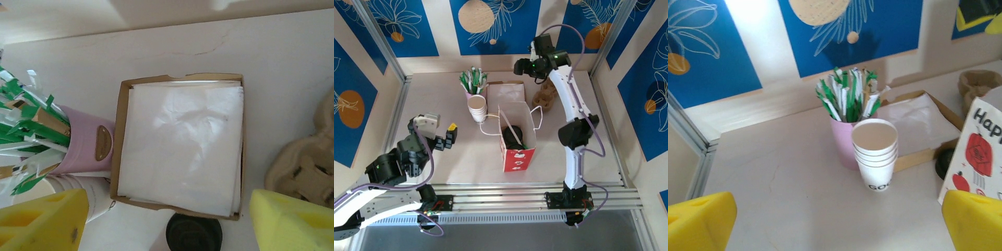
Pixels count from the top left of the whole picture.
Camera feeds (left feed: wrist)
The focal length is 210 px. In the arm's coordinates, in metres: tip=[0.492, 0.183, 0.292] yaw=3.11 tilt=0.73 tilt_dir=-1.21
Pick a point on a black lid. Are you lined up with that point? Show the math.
Black lid: at (194, 234)
Where the gripper would land if lowered straight down: (218, 176)
Gap right in the image ≈ -0.038 m
Gap up in the image ≈ -0.086 m
Image right, in the arm's axes = (cos(yaw), sin(yaw)) = (cos(3.11), sin(3.11)) = (-1.000, 0.032)
Image up, in the arm's axes = (-sin(yaw), cos(yaw)) = (-0.032, -1.000)
Move = gap right × image right + gap up × image up = -0.038 × (-1.000, 0.032) + (-0.086) × (-0.032, -1.000) = (0.041, 0.085) m
New position = tip + move = (0.492, 0.183) + (0.041, 0.085) = (0.533, 0.268) m
Length of the move = √(0.041² + 0.085²) = 0.094 m
Lined up (within 0.02 m)? 0.094 ≥ 0.02, so no
